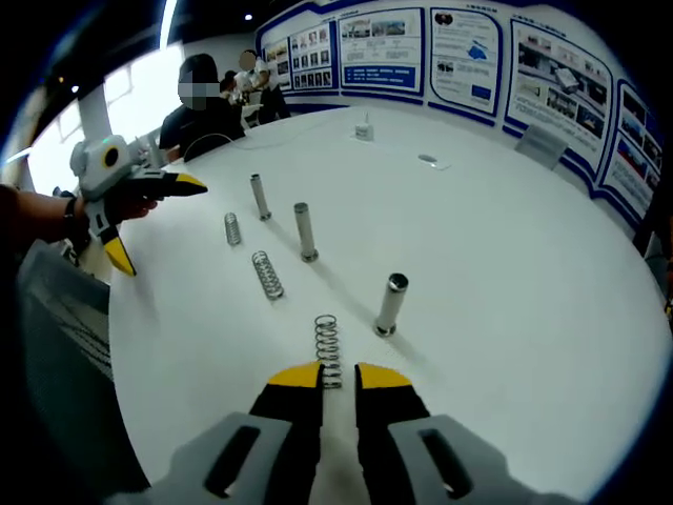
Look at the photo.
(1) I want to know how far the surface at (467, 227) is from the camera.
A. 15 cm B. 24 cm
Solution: B.
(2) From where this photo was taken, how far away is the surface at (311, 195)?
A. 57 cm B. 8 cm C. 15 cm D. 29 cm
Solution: D.
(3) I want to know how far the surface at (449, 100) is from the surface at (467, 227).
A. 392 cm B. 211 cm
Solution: B.
